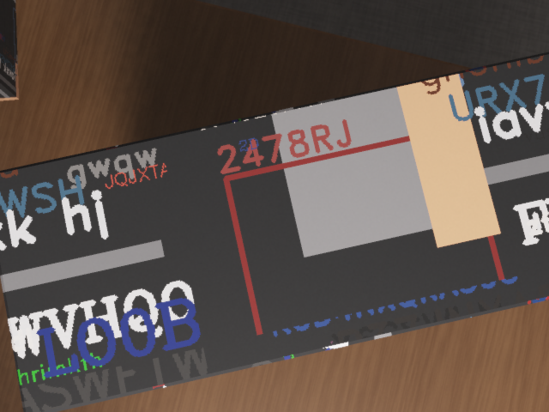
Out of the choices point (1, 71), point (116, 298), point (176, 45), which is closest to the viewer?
point (116, 298)

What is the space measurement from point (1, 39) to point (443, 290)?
0.934 ft

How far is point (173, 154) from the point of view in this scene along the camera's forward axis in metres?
0.19

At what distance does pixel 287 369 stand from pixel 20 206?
22.6 cm

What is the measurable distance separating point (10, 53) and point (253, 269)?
0.27 meters

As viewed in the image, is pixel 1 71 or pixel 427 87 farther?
pixel 1 71

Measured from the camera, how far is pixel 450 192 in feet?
0.61

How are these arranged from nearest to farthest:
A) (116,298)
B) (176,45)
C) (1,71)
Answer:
(116,298), (1,71), (176,45)

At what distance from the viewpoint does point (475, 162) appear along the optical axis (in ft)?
0.62

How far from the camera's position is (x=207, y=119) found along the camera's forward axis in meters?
0.41

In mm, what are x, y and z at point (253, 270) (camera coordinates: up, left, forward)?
(-15, 5, 184)

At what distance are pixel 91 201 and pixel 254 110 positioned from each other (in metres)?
0.23

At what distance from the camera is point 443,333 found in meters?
0.39

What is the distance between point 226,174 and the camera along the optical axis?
18.8 cm

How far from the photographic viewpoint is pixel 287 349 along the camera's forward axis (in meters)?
0.18

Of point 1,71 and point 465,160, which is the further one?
point 1,71

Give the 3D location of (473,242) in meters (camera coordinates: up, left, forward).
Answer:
(-0.009, -0.048, 0.186)

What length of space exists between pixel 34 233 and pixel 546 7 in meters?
1.16

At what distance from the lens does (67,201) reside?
0.613ft

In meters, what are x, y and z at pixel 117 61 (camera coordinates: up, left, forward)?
(0.076, 0.082, 0.409)

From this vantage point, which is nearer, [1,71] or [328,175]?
[328,175]

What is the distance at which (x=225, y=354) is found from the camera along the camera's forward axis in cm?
18.2
